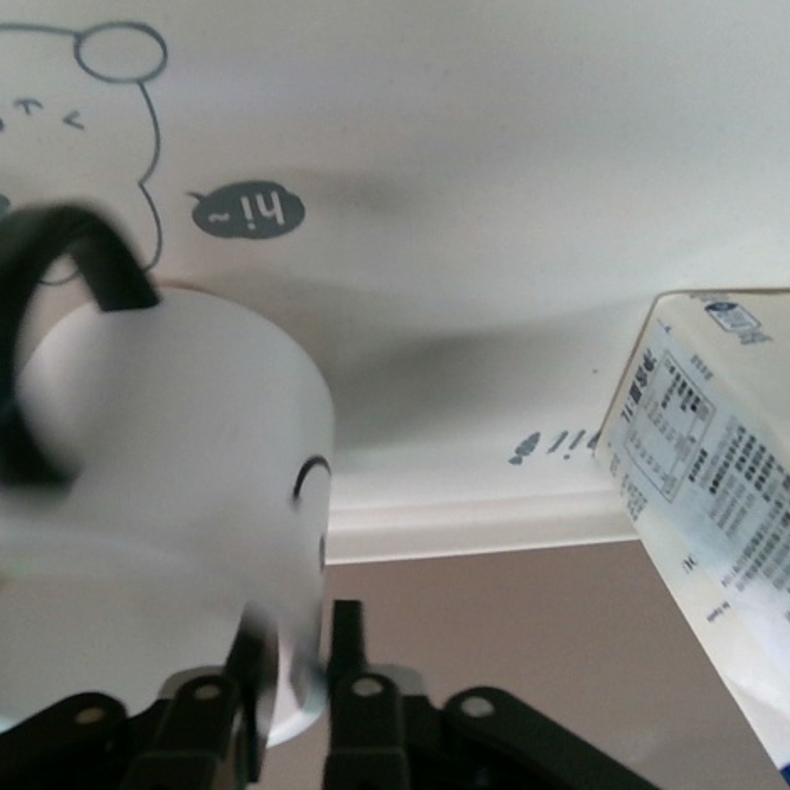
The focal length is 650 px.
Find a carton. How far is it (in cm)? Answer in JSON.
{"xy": [738, 446], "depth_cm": 16.2}
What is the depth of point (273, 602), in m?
0.127
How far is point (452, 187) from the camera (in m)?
0.165
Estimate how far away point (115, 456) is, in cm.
12.3
